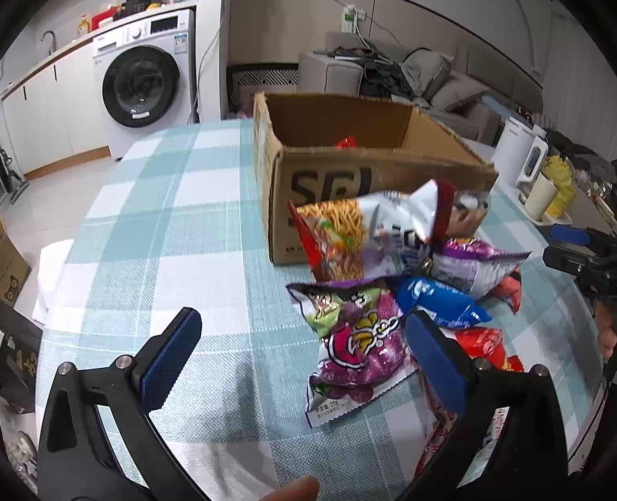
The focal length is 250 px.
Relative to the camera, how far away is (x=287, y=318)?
0.747ft

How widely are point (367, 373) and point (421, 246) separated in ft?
0.355

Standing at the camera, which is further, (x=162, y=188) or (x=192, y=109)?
(x=192, y=109)

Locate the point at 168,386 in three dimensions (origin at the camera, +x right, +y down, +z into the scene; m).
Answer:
(-0.052, 0.053, 0.072)

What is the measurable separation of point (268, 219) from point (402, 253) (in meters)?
0.122

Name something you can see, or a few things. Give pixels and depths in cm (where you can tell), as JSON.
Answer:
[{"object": "blue packet", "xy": [441, 302], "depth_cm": 19.0}, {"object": "open cardboard box", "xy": [373, 177], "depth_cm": 20.1}, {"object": "purple bag", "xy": [355, 340], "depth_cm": 16.6}, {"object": "cup", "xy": [542, 197]}, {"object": "white kettle", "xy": [516, 157]}, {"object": "washing machine", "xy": [142, 81], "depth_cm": 117.7}]

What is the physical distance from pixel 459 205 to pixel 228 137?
474 mm

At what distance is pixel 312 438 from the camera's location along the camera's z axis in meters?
0.151

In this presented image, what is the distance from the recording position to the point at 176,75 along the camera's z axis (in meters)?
1.204

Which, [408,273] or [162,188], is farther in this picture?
[162,188]

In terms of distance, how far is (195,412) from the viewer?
0.151 m

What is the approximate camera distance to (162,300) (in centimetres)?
21.7

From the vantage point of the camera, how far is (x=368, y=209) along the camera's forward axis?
0.178m

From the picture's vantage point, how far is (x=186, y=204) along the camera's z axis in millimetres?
321

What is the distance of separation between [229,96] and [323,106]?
2.303 m

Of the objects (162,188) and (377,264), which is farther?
(162,188)

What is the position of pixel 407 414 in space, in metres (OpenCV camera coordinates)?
(0.087, 0.146, 0.168)

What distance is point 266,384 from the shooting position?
18.1 centimetres
